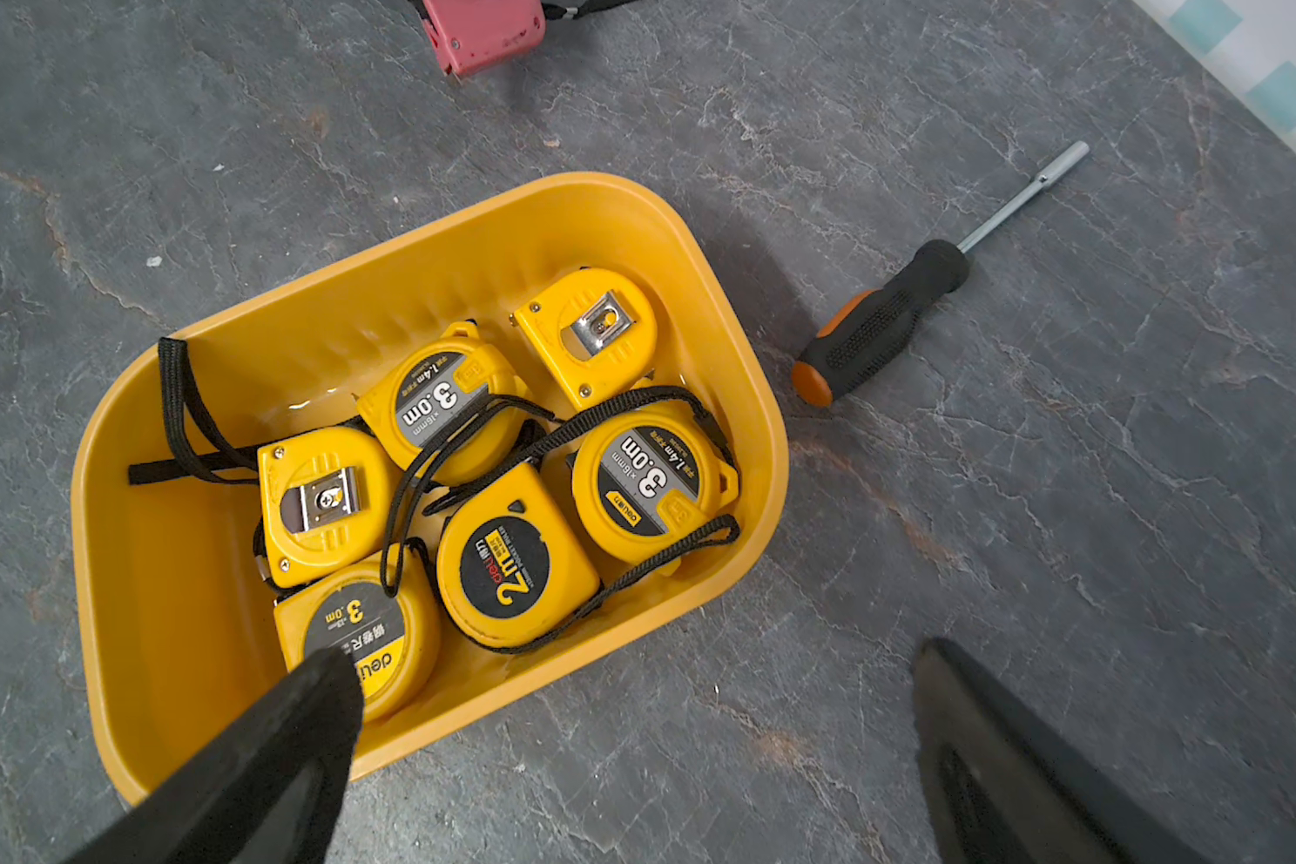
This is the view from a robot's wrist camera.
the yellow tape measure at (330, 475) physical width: 52 millimeters
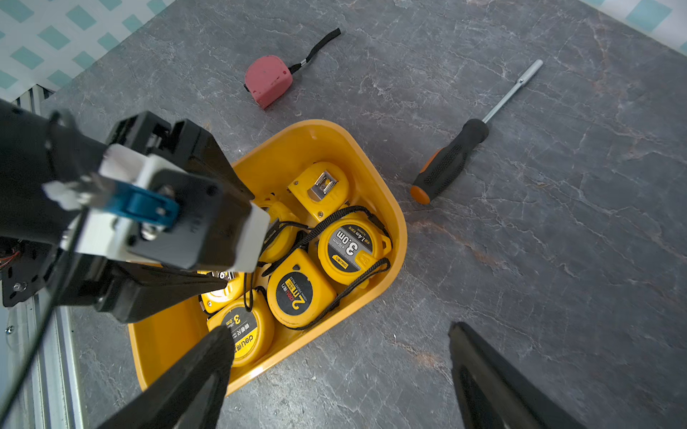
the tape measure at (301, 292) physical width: 56 millimeters
